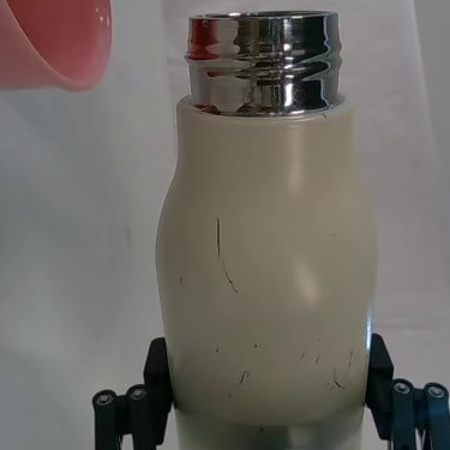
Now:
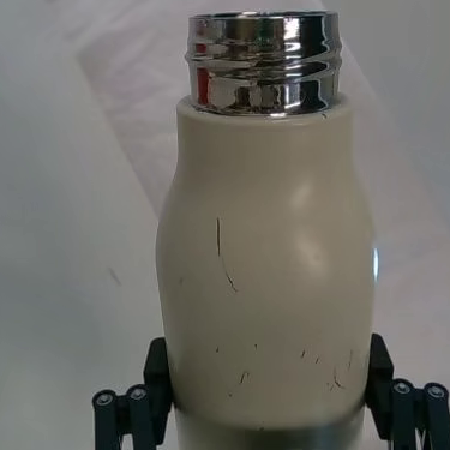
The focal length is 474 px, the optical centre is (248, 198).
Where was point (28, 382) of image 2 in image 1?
[27, 332]
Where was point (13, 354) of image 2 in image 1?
[23, 296]
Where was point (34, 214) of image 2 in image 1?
[83, 143]
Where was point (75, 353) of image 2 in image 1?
[76, 312]
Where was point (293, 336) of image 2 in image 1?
moved
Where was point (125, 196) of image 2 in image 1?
[161, 154]
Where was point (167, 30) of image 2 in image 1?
[260, 5]
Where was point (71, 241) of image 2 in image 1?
[106, 186]
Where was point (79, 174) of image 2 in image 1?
[131, 116]
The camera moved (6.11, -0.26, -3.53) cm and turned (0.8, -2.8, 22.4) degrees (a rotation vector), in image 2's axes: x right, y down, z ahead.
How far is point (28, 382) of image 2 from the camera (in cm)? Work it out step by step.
Match in image 1: (27, 332)
Lens distortion: small
Without the rotation = (27, 332) rotated by (-0.8, 2.8, -22.4) degrees = (120, 405)
Parallax in x = 120 - 28 = 92 px
Pixels from centre = 120 - 248 = -128 px
Depth = (focal length * move right - pixels from centre * move ahead) / parallax = (474 * 6.11 - (-128) * (-3.53)) / 92 = (2896.14 - 451.84) / 92 = 2444.3 / 92 = 26.6 cm
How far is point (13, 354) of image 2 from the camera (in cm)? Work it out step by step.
Match in image 1: (23, 296)
Lens distortion: small
Without the rotation = (23, 296) rotated by (-0.8, 2.8, -22.4) degrees = (104, 374)
Parallax in x = 104 - 13 = 91 px
Pixels from centre = 104 - 248 = -144 px
Depth = (focal length * move right - pixels from centre * move ahead) / parallax = (474 * 6.11 - (-144) * (-3.53)) / 91 = (2896.14 - 508.32) / 91 = 2387.82 / 91 = 26.2 cm
